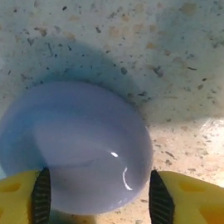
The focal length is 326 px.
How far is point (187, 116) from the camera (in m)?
0.099
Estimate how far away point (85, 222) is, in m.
0.143
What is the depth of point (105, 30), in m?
0.090
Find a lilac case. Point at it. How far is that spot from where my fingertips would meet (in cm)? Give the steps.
Where the fingertips would meet: at (99, 187), depth ≈ 9.3 cm
Lilac case: at (75, 144), depth ≈ 8.7 cm
Forward = object depth − fingertip depth = 8.7 − 9.3 = -0.6 cm
Right of the fingertips ≈ -0.7 cm
Down from the fingertips ≈ -1.4 cm
Distance = √(forward² + right² + down²) = √((-0.6)² + (-0.7)² + (-1.4)²) = 1.7 cm
